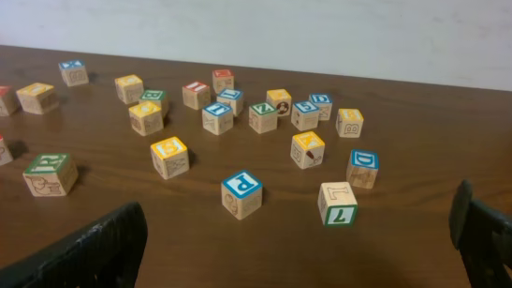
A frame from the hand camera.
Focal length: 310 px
Along the gripper's pointing direction, the yellow block near (170, 146) lies ahead of the fingertips by 21.6 cm.
The lateral shift required before the jaws line up with the cube near (50, 174) is 23.1 cm left.
In the pointing direction, the distance still to close between the jaws and the cube near (50, 174) is 16.1 cm.
